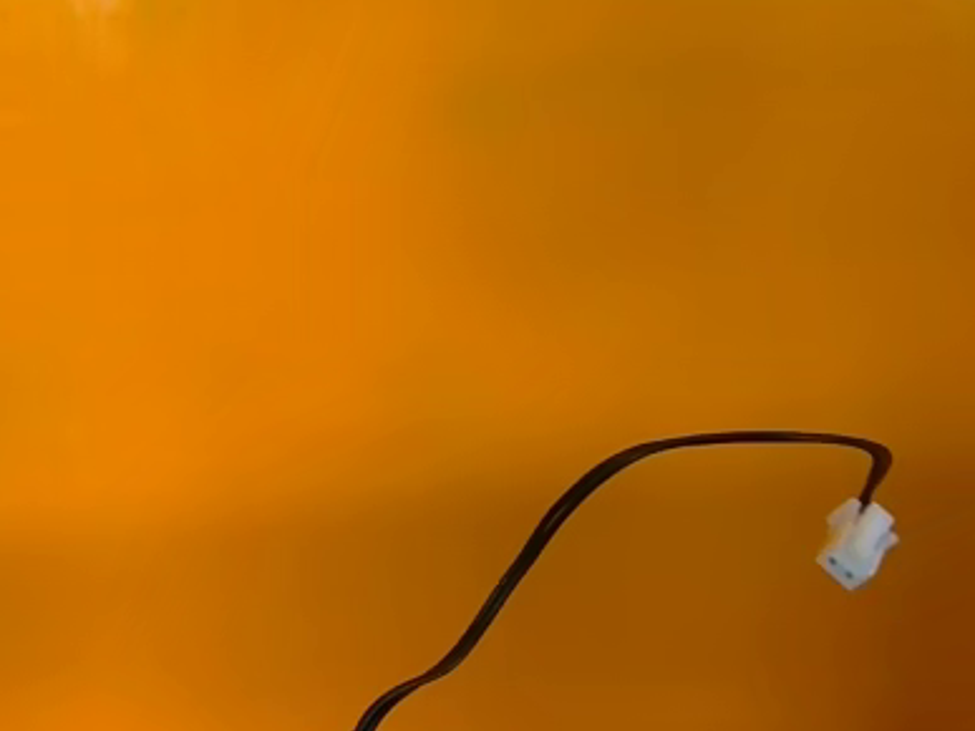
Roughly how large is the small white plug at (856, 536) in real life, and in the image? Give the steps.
True size: about 1.3 cm
Opposite edges: (832, 572), (878, 506)
Apparent size = sqrt((878 - 832)^2 + (572 - 506)^2) = 80 px
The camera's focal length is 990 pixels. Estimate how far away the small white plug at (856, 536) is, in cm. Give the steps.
Depth = focal length * true size / apparent size = 990 * 1.3 / 80 = 16.1 cm
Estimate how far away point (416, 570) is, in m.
0.16
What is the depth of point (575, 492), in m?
0.15
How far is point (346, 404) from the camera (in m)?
0.15
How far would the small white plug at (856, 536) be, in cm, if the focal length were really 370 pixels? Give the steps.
Depth = focal length * true size / apparent size = 370 * 1.3 / 80 = 6.0 cm
